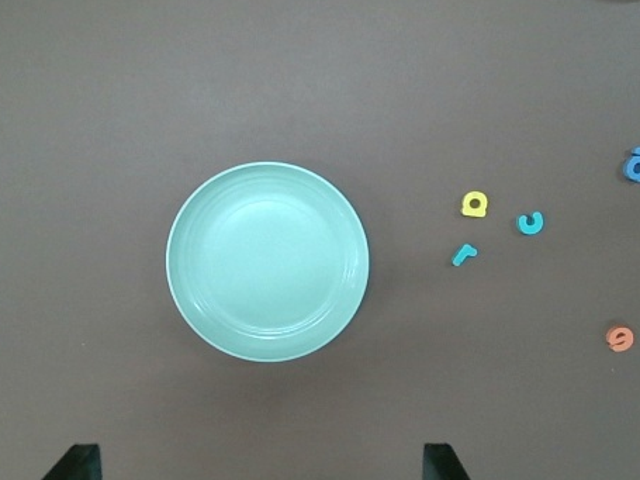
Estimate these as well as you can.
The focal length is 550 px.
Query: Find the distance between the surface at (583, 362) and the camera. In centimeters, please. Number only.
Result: 58.5
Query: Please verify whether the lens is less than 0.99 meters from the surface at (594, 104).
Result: yes
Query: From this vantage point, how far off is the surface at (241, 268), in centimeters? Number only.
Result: 54.8
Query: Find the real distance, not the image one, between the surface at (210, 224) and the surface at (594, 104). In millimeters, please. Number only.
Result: 402
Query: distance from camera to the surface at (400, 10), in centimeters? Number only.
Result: 53.5
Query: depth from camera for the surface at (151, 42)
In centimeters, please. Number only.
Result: 52.4
